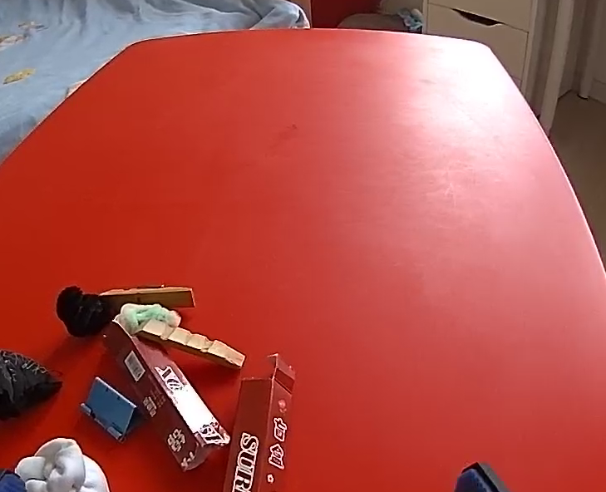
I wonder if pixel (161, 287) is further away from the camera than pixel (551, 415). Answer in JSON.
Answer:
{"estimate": true}
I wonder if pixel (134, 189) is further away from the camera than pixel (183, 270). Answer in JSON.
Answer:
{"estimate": true}
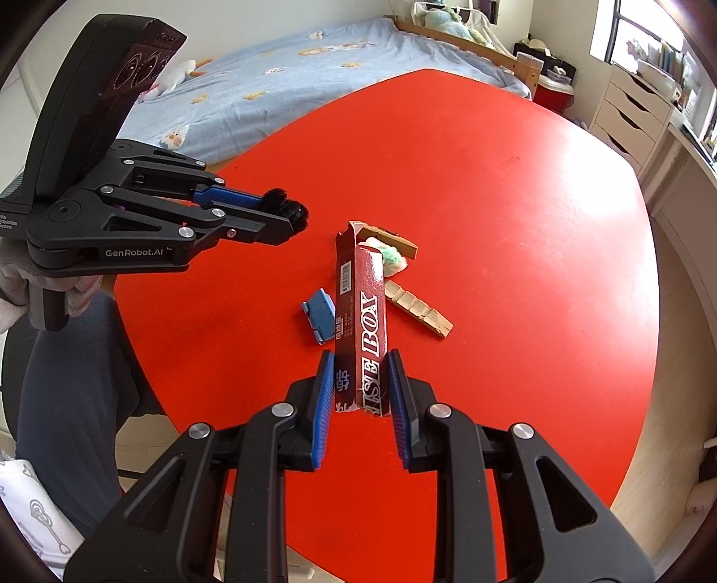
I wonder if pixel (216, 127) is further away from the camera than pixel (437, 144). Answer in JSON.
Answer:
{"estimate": true}
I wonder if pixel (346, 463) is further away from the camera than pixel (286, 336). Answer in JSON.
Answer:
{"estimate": false}
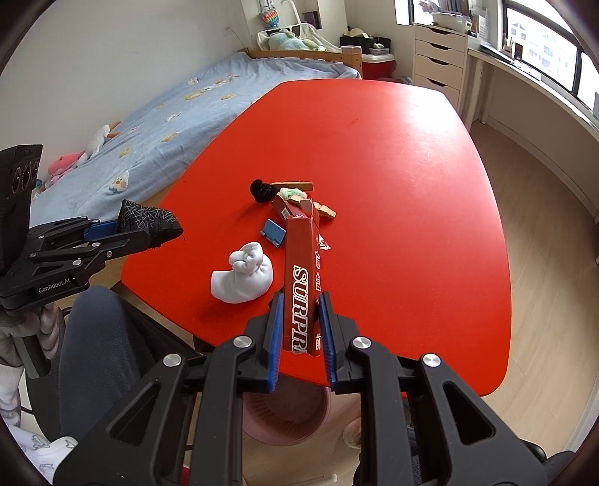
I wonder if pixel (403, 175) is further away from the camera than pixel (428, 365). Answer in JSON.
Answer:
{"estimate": true}
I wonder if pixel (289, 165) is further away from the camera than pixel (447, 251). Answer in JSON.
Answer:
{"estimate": true}
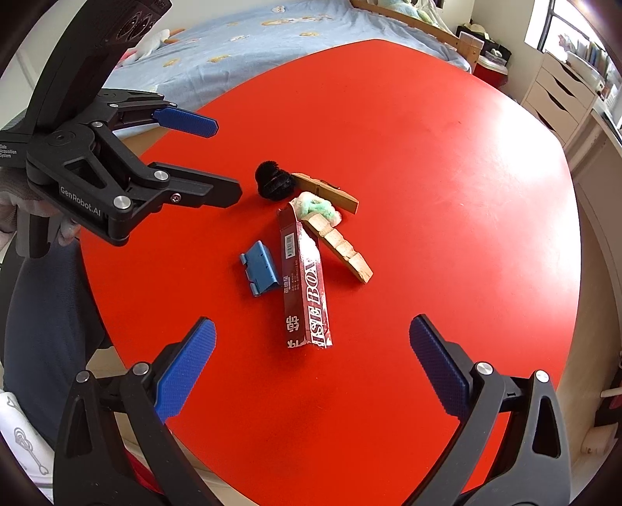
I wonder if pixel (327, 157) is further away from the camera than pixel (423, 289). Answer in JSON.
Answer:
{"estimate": true}
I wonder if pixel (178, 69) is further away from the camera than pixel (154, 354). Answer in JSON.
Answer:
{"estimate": true}
